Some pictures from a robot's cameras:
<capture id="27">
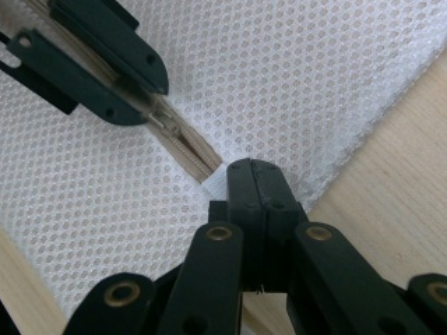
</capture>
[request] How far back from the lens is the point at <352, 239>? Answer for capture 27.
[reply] Around 4.2 inches.
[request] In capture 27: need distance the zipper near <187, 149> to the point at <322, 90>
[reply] That's roughly 2.2 inches.
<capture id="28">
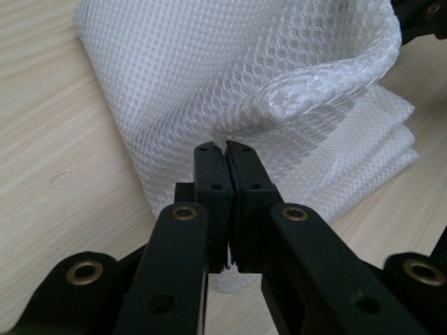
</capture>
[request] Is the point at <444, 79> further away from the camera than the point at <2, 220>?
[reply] Yes.
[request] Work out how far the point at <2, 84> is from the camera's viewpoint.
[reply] 6.6 inches from the camera.
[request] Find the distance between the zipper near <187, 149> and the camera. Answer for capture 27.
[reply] 4.7 inches.
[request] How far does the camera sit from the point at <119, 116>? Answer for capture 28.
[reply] About 6.6 inches from the camera.
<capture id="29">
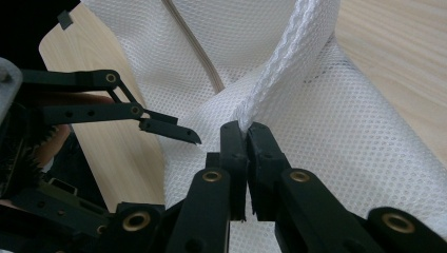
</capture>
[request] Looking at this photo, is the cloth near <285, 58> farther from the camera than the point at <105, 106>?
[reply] No.
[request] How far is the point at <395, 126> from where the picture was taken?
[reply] 6.4 inches.
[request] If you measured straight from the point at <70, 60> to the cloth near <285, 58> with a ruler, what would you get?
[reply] It's about 14.3 inches.
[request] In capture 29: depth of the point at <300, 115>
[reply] Maybe 6.9 inches.
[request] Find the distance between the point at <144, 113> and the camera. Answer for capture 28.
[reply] I'd estimate 6.5 inches.
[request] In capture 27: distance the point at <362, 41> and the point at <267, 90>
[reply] I get 1.5 inches.
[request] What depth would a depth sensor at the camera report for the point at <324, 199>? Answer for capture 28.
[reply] 7.4 inches from the camera.
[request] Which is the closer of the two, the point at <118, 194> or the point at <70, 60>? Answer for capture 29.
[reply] The point at <118, 194> is closest.
